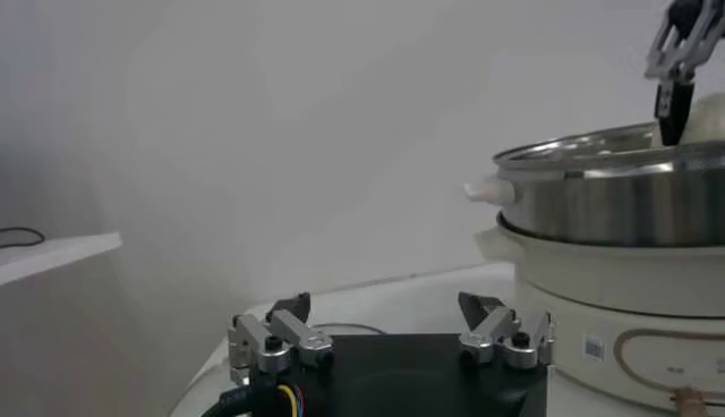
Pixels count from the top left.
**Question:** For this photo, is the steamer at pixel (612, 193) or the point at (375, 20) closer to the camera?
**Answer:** the steamer at pixel (612, 193)

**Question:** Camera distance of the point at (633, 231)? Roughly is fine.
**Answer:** 28 centimetres

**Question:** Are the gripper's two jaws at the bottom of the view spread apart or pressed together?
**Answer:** Spread apart

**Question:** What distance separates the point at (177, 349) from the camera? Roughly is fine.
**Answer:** 78 centimetres

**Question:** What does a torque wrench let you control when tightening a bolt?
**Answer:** How much twisting force is applied

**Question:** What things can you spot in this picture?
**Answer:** Metal steamer pot on a pale base, gripper jaws, another robot arm, white table, cable, white shelf-like surface

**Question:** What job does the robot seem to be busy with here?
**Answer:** A robot arm seems to be putting food into a steamer pot or taking it out.

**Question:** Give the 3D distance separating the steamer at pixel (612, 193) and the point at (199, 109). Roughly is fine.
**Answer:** 64 centimetres

